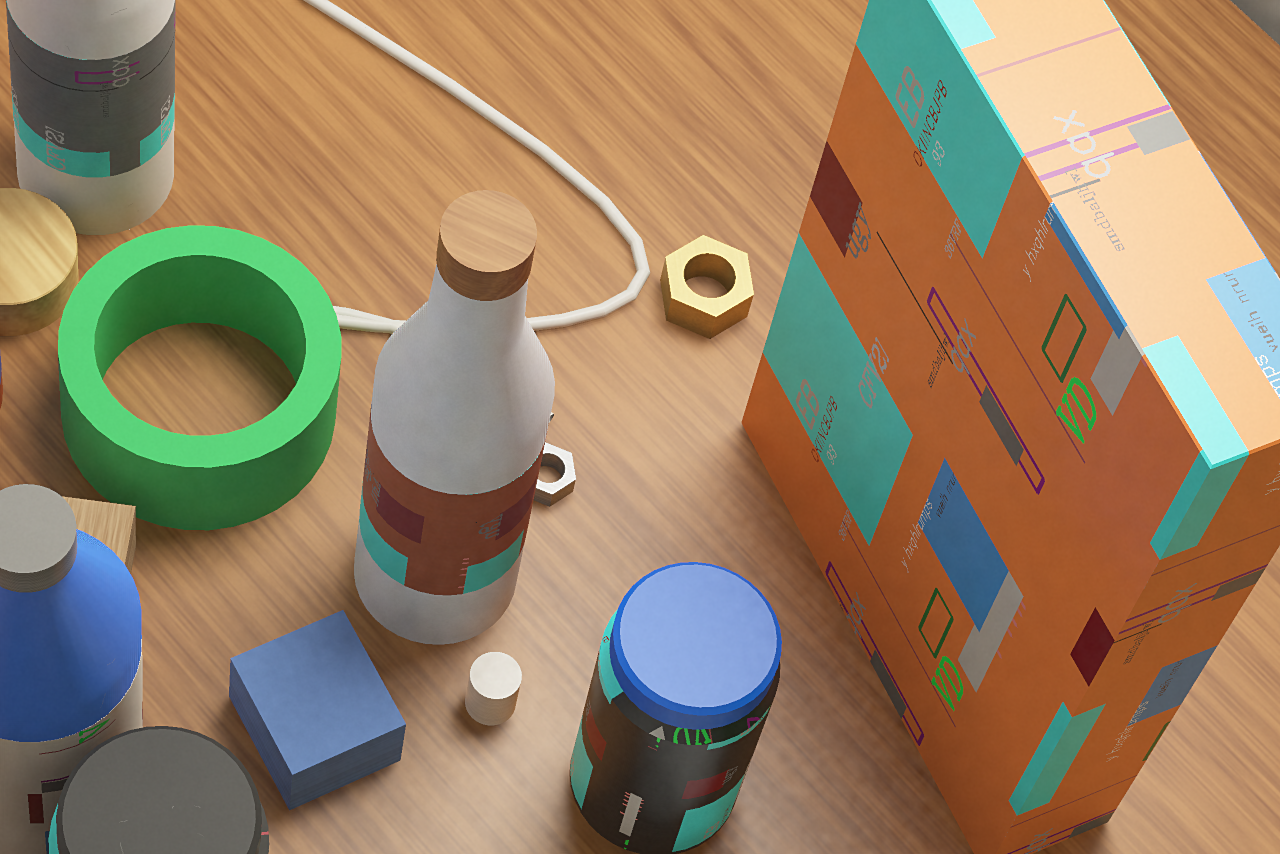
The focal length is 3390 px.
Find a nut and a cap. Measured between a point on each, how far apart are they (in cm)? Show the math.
Nut: pixel (713, 266), depth ≈ 131.4 cm
Cap: pixel (493, 688), depth ≈ 119.8 cm
Gap in the image plane ≈ 17.4 cm
Depth gap = 131.4 - 119.8 = 11.6 cm
Distance = √(gap in the image plane² + depth gap²) = √(17.4² + 11.6²) = 20.9 cm
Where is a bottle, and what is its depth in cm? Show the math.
Location: (456, 434)
Edges: (372, 400), (546, 434)
Span in the image = √((546 - 372)² + (434 - 400)²) = 177 px
Actual span ≈ 5.8 cm
Distance = focal length × actual span / span in the image = 3390 × 5.8 / 177 = 111.1 cm
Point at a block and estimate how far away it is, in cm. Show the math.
Location: (316, 709)
Edges: (281, 637), (353, 781)
Span in the image = √((353 - 281)² + (781 - 637)²) = 161 px
Actual span ≈ 5.7 cm
Distance = focal length × actual span / span in the image = 3390 × 5.7 / 161 = 120.0 cm
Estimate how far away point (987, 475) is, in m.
1.094
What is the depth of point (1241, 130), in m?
1.389
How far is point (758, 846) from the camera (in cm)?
120.6
